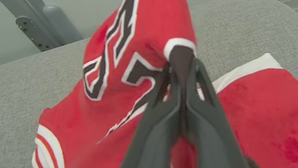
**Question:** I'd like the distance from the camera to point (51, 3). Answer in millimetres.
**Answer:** 618 millimetres

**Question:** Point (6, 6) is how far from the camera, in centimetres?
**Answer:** 60 centimetres

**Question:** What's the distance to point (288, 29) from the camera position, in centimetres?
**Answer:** 29 centimetres

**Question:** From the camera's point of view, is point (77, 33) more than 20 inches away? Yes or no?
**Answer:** yes

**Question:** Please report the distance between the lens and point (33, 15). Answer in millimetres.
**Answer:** 634 millimetres

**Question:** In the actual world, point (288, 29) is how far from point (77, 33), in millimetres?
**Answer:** 548 millimetres

